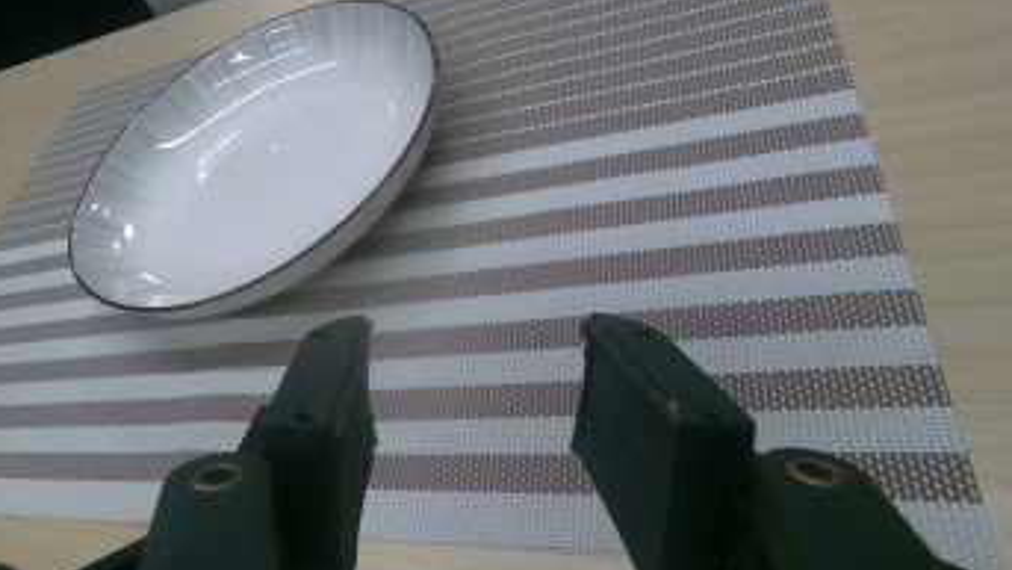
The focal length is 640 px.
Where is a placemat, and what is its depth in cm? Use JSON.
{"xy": [647, 184], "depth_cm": 22.2}
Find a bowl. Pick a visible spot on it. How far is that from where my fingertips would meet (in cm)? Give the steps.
Where the fingertips would meet: at (468, 356), depth ≈ 11.2 cm
Bowl: at (261, 163), depth ≈ 31.2 cm
Ahead = object depth - fingertip depth = 31.2 - 11.2 = 20.0 cm
Right of the fingertips ≈ -8.5 cm
Down from the fingertips ≈ -8.2 cm
Total distance = √(ahead² + right² + down²) = √(20.0² + (-8.5)² + (-8.2)²) = 23.2 cm
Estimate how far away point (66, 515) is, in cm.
24.0
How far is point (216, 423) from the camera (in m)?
0.236
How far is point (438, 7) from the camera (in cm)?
34.2
